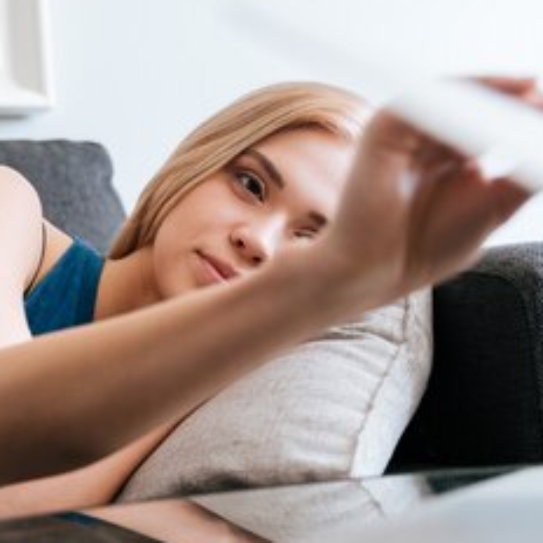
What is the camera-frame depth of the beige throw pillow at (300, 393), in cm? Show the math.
Opposite edges: (117, 501), (434, 342)
True size across the line of sight ≈ 30.1 cm
Apparent size = √((434 - 117)² + (501 - 342)²) = 355 px
Focal length ≈ 1260 px
Distance from the camera = focal length · true size / apparent size = 1260 · 30.1 / 355 = 106.8 cm
